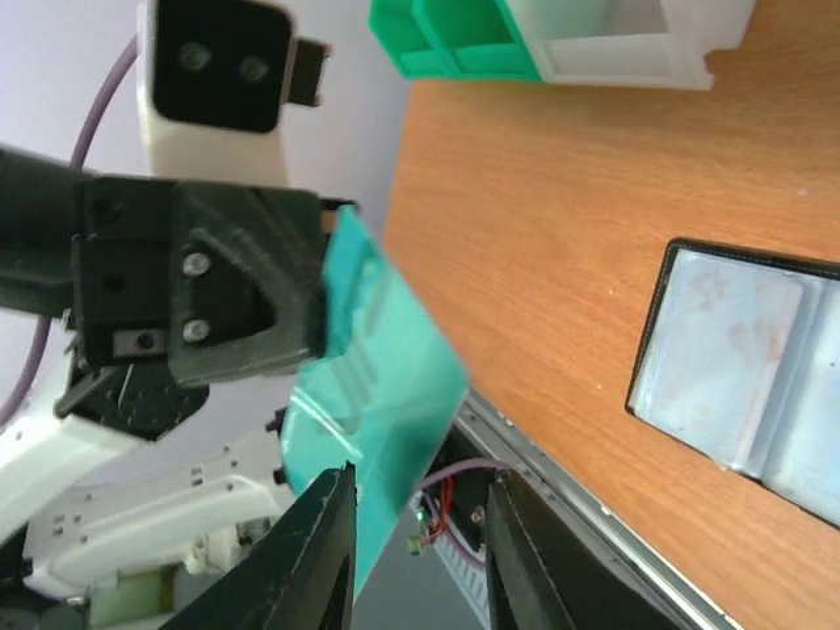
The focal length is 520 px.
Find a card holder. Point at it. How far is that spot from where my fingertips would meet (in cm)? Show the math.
Where the fingertips would meet: pixel (419, 494), depth ≈ 9.5 cm
Card holder: pixel (736, 370), depth ≈ 24.2 cm
Ahead = object depth - fingertip depth = 24.2 - 9.5 = 14.7 cm
Right of the fingertips ≈ 15.1 cm
Down from the fingertips ≈ -0.6 cm
Total distance = sqrt(ahead^2 + right^2 + down^2) = sqrt(14.7^2 + 15.1^2 + (-0.6)^2) = 21.1 cm
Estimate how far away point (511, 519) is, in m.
0.078
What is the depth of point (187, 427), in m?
0.696
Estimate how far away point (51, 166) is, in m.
0.217
